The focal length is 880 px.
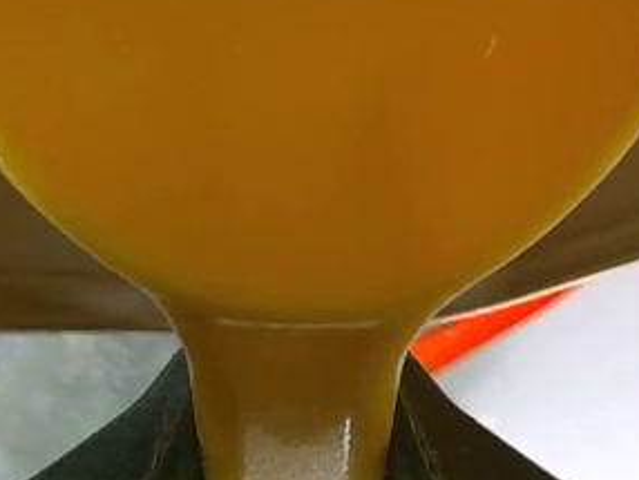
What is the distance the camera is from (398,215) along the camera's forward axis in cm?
8.2

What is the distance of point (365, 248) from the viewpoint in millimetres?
84

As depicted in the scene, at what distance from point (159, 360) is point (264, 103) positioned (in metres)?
0.35

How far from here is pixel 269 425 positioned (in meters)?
0.10

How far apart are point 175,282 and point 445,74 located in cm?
3.2

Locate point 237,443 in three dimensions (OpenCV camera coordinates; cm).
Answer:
(-0.9, 2.3, 10.0)

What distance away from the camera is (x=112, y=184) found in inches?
3.09

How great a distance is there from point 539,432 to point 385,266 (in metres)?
0.76

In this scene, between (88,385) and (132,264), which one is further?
(88,385)

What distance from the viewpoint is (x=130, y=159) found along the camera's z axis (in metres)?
0.08

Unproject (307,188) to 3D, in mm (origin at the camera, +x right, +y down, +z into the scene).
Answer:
(-1, -5, 80)

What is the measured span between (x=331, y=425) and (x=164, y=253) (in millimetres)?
30

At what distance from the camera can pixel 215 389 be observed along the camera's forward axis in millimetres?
95

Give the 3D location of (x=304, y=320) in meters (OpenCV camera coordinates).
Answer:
(-0.002, 0.008, 0.090)

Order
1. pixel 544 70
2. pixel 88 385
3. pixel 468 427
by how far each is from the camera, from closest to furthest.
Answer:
pixel 544 70 → pixel 468 427 → pixel 88 385

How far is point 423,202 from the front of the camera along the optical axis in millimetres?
82

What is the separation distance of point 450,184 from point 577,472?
762 millimetres

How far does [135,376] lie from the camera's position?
0.42 m

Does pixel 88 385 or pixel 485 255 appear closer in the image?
pixel 485 255

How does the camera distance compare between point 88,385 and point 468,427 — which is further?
point 88,385

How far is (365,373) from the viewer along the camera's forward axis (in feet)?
0.31

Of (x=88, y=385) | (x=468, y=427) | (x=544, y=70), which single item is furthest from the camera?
(x=88, y=385)
